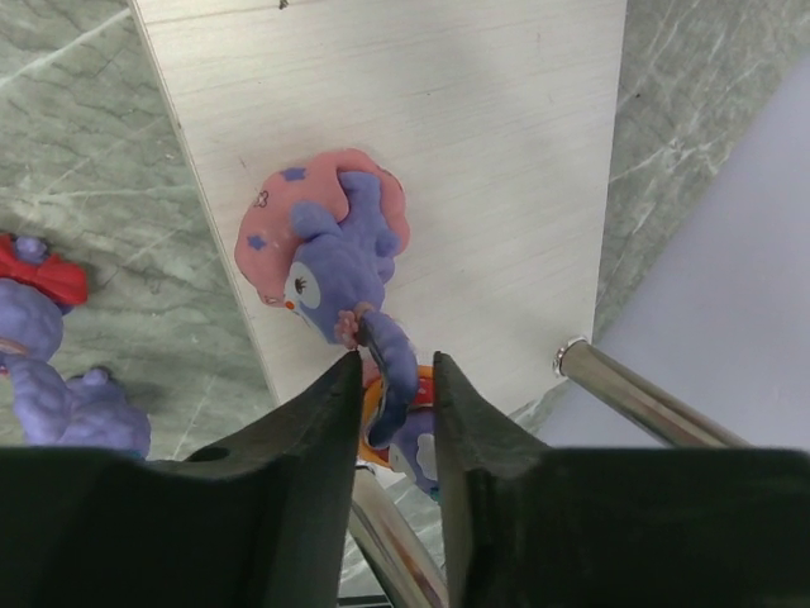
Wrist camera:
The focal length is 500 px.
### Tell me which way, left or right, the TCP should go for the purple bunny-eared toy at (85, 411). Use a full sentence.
To grasp the purple bunny-eared toy at (85, 411), the jaws have to slide left.

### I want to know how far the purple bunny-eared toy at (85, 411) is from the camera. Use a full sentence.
In camera coordinates, the purple bunny-eared toy at (85, 411) has a depth of 19.9 cm.

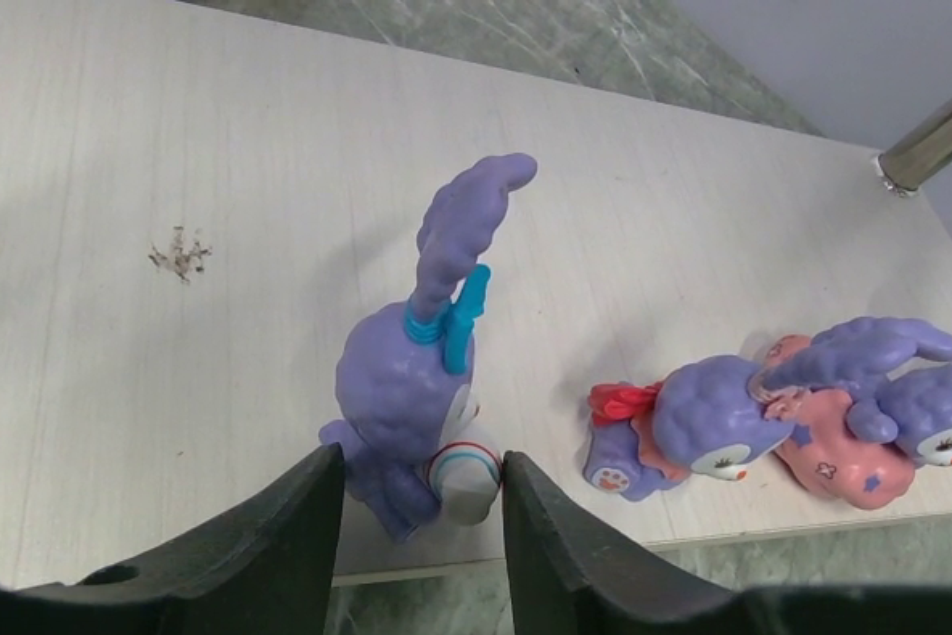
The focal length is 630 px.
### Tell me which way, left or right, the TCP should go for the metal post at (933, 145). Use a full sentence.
To grasp the metal post at (933, 145), the jaws have to slide right.

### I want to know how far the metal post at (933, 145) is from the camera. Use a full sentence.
In camera coordinates, the metal post at (933, 145) has a depth of 31.1 cm.

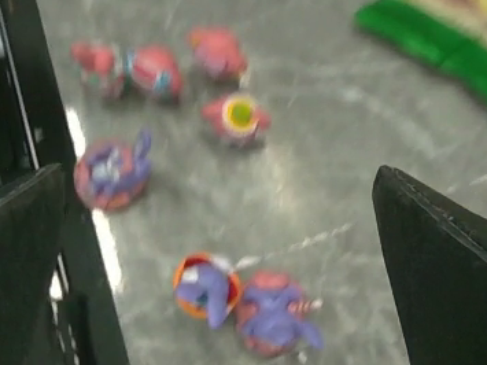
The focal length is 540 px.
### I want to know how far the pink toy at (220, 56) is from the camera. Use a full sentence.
In camera coordinates, the pink toy at (220, 56) has a depth of 46.9 cm.

